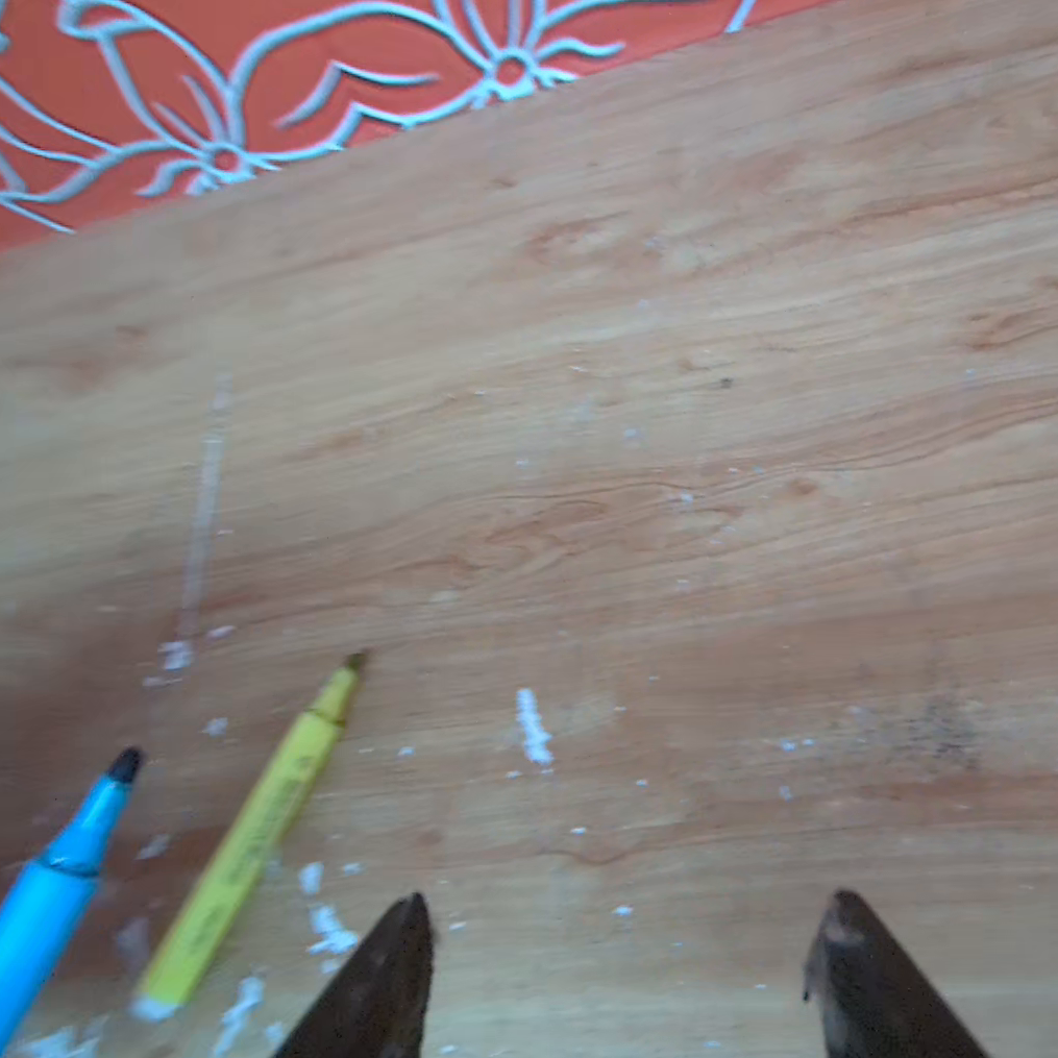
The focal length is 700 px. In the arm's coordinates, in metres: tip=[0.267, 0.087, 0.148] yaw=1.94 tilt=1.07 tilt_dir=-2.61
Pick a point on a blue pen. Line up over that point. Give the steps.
Blue pen: at (14, 960)
Where the gripper would land: (748, 977)
Offset right in the image ≈ -0.147 m
Offset up in the image ≈ 0.001 m
Image right, in the arm's axes = (cos(yaw), sin(yaw)) = (cos(1.94), sin(1.94)) = (-0.361, 0.933)
Image up, in the arm's axes = (-sin(yaw), cos(yaw)) = (-0.933, -0.361)
Move = offset right × image right + offset up × image up = -0.147 × (-0.361, 0.933) + 0.001 × (-0.933, -0.361) = (0.052, -0.138) m
New position = tip + move = (0.267, 0.087) + (0.052, -0.138) = (0.319, -0.051) m
Distance to move = √(0.052² + (-0.138)²) = 0.147 m
Already lined up (within 0.02 m)? 0.147 ≥ 0.02, so no
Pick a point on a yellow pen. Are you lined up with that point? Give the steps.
Yellow pen: at (173, 974)
Where the gripper would land: (748, 977)
Offset right in the image ≈ -0.185 m
Offset up in the image ≈ 0.003 m
Image right, in the arm's axes = (cos(yaw), sin(yaw)) = (cos(1.94), sin(1.94)) = (-0.361, 0.933)
Image up, in the arm's axes = (-sin(yaw), cos(yaw)) = (-0.933, -0.361)
Move = offset right × image right + offset up × image up = -0.185 × (-0.361, 0.933) + 0.003 × (-0.933, -0.361) = (0.064, -0.174) m
New position = tip + move = (0.267, 0.087) + (0.064, -0.174) = (0.331, -0.087) m
Distance to move = √(0.064² + (-0.174)²) = 0.185 m
Lined up (within 0.02 m)? 0.185 ≥ 0.02, so no
